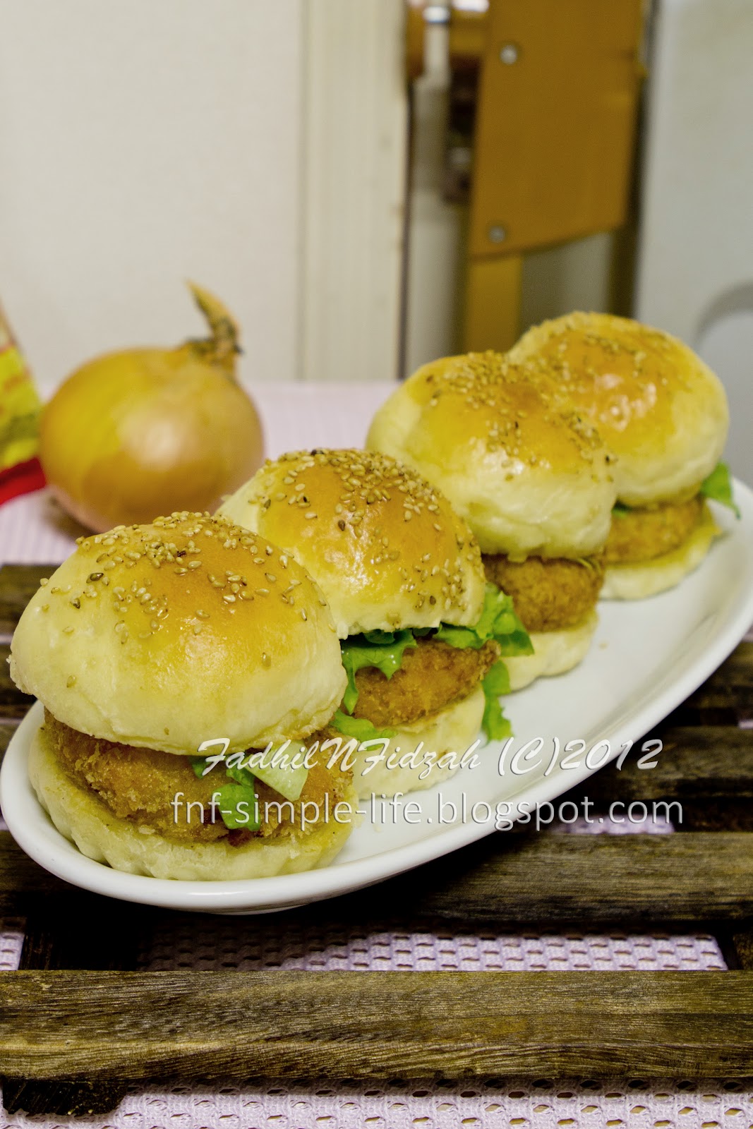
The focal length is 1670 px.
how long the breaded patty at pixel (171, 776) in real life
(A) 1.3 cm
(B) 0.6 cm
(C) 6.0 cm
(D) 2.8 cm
(C) 6.0 cm
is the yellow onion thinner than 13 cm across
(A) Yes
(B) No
(A) Yes
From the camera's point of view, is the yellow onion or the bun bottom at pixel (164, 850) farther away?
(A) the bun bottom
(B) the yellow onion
(B) the yellow onion
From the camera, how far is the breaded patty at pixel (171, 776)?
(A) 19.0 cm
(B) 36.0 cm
(B) 36.0 cm
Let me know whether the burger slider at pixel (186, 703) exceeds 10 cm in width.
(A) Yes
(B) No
(B) No
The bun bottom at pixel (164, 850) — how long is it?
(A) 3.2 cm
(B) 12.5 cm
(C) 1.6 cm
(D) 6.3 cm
(D) 6.3 cm
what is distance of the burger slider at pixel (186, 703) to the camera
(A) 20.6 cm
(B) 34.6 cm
(B) 34.6 cm
